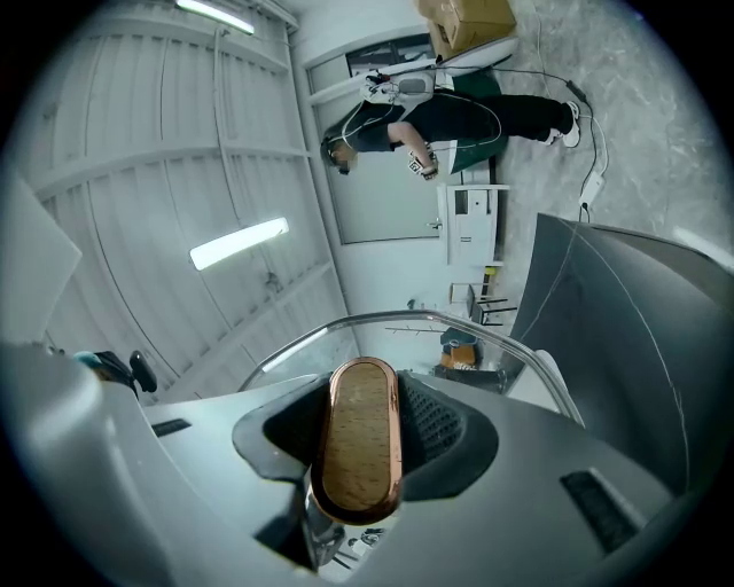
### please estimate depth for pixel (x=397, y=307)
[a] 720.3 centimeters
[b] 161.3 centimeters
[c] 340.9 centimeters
c

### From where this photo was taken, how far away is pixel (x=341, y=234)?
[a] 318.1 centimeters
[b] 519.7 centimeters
a

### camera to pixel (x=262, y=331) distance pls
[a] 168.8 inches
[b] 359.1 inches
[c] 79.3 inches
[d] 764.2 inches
c

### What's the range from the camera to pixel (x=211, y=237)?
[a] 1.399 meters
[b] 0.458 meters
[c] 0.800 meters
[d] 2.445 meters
a

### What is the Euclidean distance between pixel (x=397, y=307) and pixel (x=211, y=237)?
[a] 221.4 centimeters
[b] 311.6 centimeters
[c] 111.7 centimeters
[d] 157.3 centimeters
b

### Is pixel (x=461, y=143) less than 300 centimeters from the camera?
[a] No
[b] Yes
b

